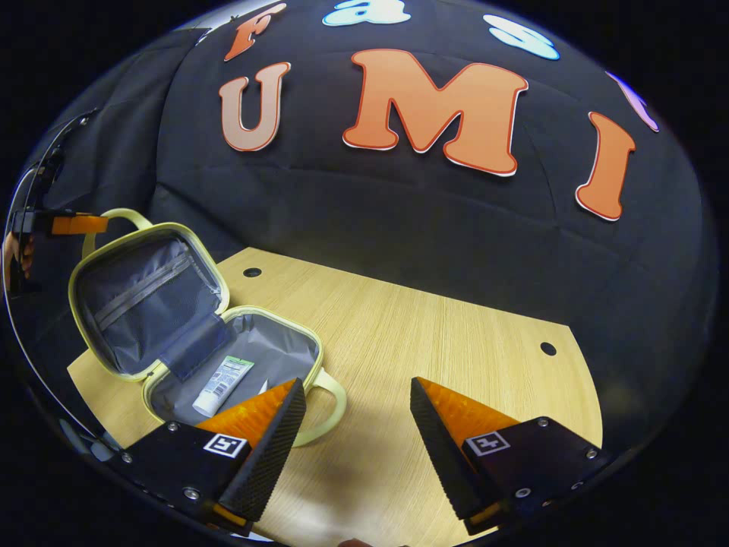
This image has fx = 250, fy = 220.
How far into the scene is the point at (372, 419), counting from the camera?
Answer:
313mm
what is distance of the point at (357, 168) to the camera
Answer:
514mm
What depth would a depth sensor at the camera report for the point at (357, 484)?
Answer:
208mm
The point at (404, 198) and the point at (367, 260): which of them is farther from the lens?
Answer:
the point at (367, 260)
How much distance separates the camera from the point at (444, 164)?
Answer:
448mm
